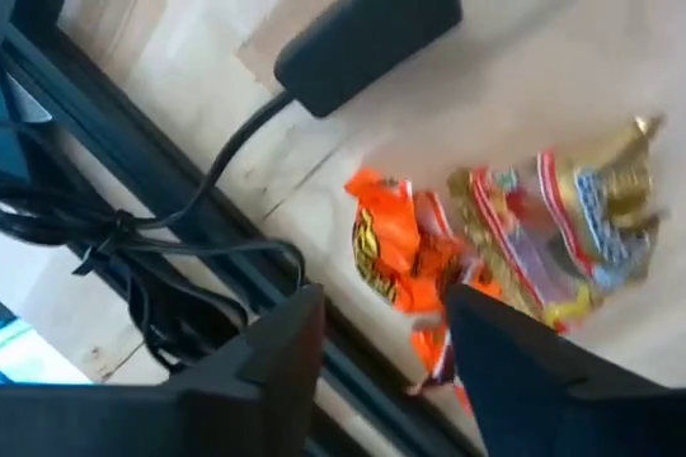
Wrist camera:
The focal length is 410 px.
Q1. Imagine wiping the image blank with a sideways stroke beginning at the left border. Does the crinkled gold-red wrapped candy @ (560, 229) vanish ahead of the centre point?
A1. no

Q2. Relative to the crinkled gold-red wrapped candy @ (560, 229), is steering to the left a move toward or away from it?
A2. away from

